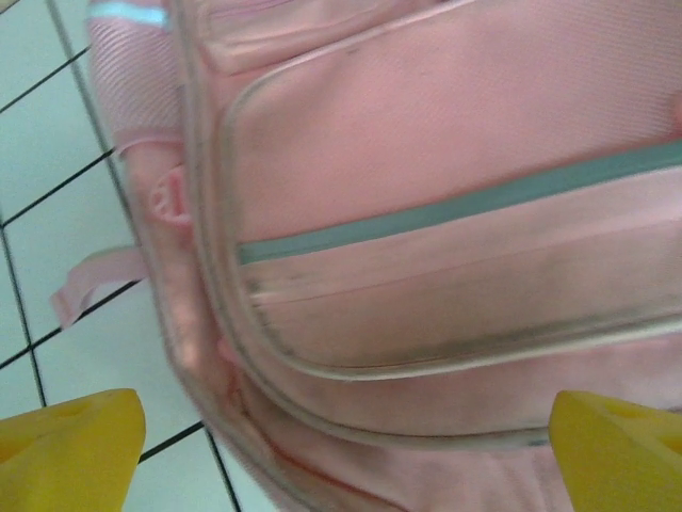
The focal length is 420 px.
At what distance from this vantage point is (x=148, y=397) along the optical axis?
24.8 cm

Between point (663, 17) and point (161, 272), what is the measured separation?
0.764ft

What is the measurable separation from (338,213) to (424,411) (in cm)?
8.3

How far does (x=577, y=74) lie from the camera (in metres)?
0.16

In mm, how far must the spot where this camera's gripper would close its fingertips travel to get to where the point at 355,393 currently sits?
74

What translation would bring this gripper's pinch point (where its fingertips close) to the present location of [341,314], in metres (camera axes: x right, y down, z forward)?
(0.000, -0.013, 0.065)

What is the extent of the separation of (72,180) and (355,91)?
0.761 feet

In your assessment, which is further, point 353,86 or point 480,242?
point 353,86

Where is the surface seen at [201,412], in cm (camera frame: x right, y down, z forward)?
(-5.7, 6.4, 17.5)

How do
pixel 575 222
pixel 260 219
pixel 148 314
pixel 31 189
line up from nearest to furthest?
pixel 575 222, pixel 260 219, pixel 148 314, pixel 31 189

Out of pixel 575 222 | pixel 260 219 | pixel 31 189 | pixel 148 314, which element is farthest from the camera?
pixel 31 189

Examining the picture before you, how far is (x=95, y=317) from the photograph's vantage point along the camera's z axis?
0.888 feet

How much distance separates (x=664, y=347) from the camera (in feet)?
0.45

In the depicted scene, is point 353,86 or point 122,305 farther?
point 122,305

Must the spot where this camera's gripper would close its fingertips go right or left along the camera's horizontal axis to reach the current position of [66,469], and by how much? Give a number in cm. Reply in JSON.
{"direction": "left", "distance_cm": 4.7}

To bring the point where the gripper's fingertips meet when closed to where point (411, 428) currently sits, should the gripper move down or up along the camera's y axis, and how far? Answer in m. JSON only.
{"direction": "down", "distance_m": 0.028}

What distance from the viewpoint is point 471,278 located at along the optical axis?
5.74 inches

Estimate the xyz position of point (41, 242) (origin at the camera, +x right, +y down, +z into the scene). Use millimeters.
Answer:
(-213, -11, 298)

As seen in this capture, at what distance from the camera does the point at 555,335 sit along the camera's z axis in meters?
0.13

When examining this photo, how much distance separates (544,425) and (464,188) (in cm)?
8.9

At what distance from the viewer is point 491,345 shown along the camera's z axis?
0.14 metres

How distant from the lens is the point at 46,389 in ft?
0.88

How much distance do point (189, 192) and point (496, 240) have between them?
0.14m

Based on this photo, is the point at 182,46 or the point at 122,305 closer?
the point at 182,46

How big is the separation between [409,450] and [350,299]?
6.0cm

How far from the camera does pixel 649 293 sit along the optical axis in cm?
12.5

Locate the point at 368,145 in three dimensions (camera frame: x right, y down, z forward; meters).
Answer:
(0.012, -0.048, 0.180)
